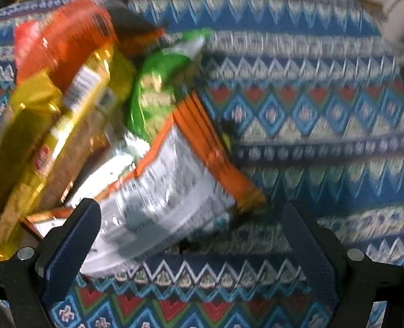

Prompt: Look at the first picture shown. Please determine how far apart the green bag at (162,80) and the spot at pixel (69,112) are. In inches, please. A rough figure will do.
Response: 3

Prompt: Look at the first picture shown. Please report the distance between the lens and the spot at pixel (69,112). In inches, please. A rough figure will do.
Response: 6

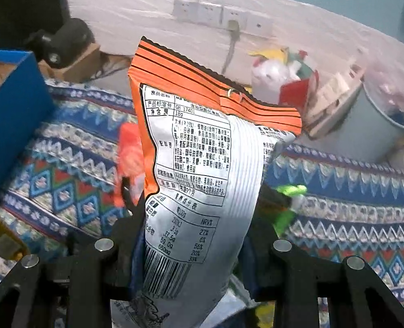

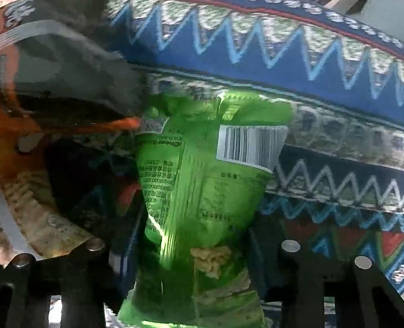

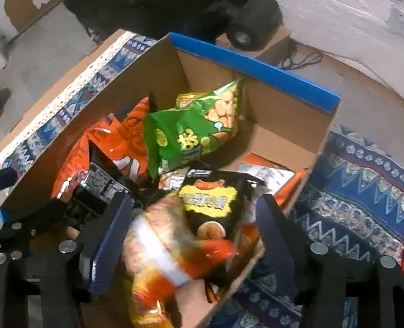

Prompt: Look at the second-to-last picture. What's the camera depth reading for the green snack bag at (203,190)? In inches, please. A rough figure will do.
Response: 4

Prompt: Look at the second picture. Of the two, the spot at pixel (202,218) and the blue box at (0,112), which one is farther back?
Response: blue box at (0,112)

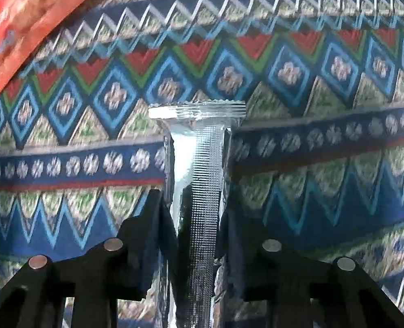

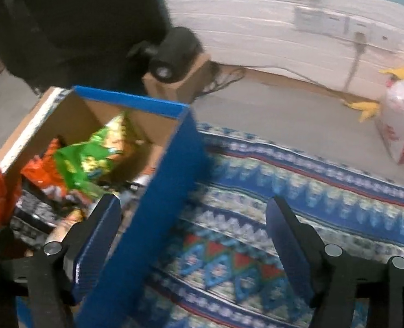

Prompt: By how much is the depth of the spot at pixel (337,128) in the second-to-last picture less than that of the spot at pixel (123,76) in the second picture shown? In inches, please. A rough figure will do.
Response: 33

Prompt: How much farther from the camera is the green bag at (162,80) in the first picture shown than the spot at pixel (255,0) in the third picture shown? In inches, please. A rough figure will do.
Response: 2

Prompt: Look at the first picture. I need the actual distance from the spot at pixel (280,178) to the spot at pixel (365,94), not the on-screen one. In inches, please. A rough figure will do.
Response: 6

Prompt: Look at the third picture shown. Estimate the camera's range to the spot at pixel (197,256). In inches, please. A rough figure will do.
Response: 3

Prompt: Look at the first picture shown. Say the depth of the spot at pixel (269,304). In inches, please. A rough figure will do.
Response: 7

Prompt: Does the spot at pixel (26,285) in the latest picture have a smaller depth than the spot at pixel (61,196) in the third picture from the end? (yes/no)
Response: yes

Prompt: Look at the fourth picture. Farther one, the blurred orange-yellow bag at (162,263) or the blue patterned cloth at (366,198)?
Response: blue patterned cloth

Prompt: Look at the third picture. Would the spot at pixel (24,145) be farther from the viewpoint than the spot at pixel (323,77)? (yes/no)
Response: no

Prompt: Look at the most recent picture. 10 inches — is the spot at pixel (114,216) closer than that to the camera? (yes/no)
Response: yes

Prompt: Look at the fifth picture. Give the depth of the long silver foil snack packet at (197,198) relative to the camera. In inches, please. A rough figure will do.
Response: 4

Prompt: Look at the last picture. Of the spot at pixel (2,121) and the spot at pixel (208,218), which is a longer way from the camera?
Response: spot at pixel (2,121)

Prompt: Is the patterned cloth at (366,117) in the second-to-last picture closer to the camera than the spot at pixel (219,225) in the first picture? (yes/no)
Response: yes

